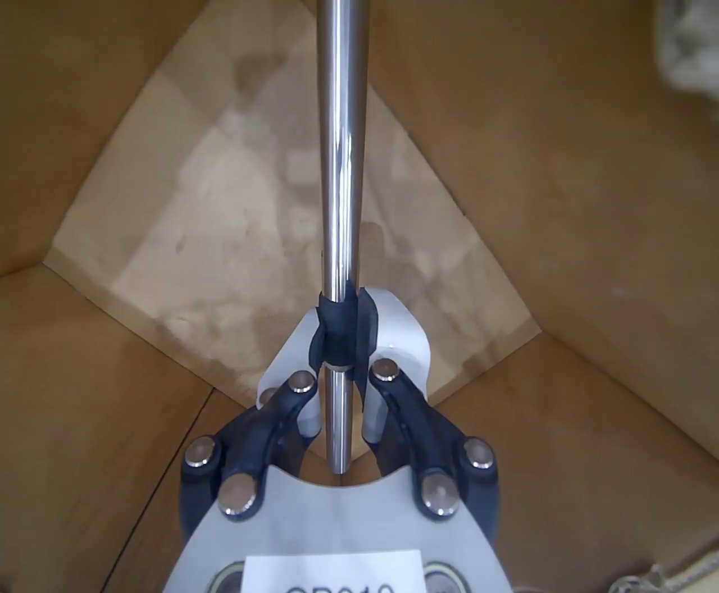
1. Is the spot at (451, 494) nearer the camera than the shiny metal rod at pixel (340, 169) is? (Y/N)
Y
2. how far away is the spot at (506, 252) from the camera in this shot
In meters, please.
The camera is 0.165 m from the spot at (506, 252).
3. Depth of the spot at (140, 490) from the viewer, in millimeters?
Maybe 143 mm.
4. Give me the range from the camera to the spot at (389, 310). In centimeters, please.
About 10.3 cm.
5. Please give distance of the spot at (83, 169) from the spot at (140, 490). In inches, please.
7.1 in or so.
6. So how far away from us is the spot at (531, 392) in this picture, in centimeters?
About 19.1 cm from the camera.
